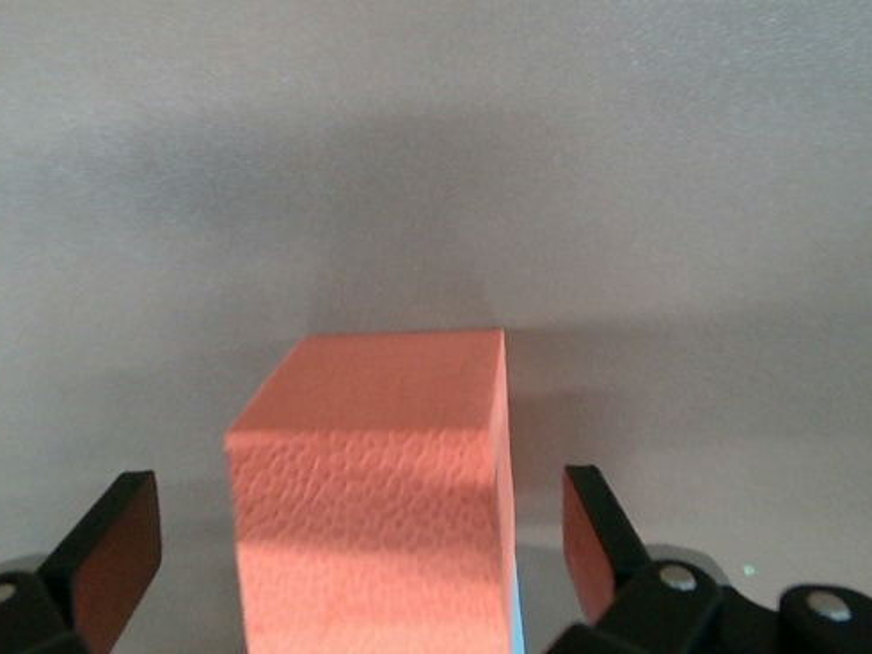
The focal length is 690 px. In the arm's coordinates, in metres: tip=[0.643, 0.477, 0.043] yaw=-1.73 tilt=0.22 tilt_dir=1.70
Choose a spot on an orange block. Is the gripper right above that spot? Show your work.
Orange block: pixel (370, 450)
Where the gripper would land: (362, 480)
Offset right in the picture: about 0.009 m
Offset up in the picture: about 0.020 m
Picture right, in the arm's axes = (cos(yaw), sin(yaw)) = (cos(-1.73), sin(-1.73)) = (-0.159, -0.987)
Picture up, in the arm's axes = (-sin(yaw), cos(yaw)) = (0.987, -0.159)
Move = offset right * picture right + offset up * picture up = 0.009 * (-0.159, -0.987) + 0.020 * (0.987, -0.159) = (0.018, -0.012) m
Goal = tip + move = (0.643, 0.477) + (0.018, -0.012) = (0.661, 0.465) m
Length of the move = sqrt(0.018^2 + (-0.012)^2) = 0.022 m
Lined up (within 0.02 m)? 0.022 >= 0.02, so no
